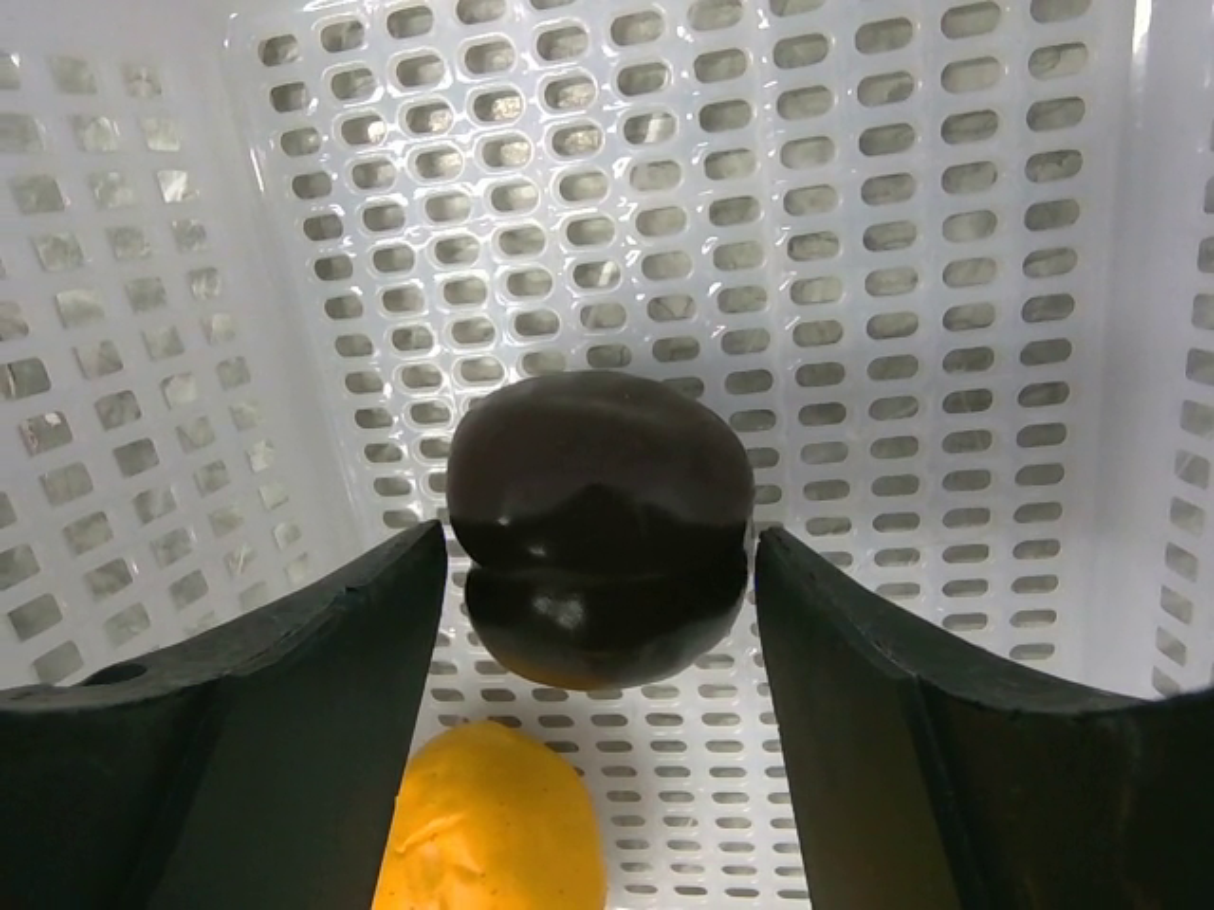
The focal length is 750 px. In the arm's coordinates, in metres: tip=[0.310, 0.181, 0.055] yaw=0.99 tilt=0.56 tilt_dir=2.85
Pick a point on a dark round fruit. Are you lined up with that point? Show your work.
Dark round fruit: pixel (600, 491)
Spot straight below the gripper: (595, 543)
Offset right in the image ≈ 0.004 m
Offset up in the image ≈ 0.016 m
Image right, in the arm's axes = (cos(yaw), sin(yaw)) = (cos(0.99), sin(0.99)) = (0.549, 0.836)
Image up, in the arm's axes = (-sin(yaw), cos(yaw)) = (-0.836, 0.549)
Move = offset right × image right + offset up × image up = 0.004 × (0.549, 0.836) + 0.016 × (-0.836, 0.549) = (-0.011, 0.012) m
New position = tip + move = (0.310, 0.181) + (-0.011, 0.012) = (0.299, 0.193) m
Length of the move = √((-0.011)² + 0.012²) = 0.016 m
Lined up (within 0.02 m)? 0.016 < 0.02, so yes
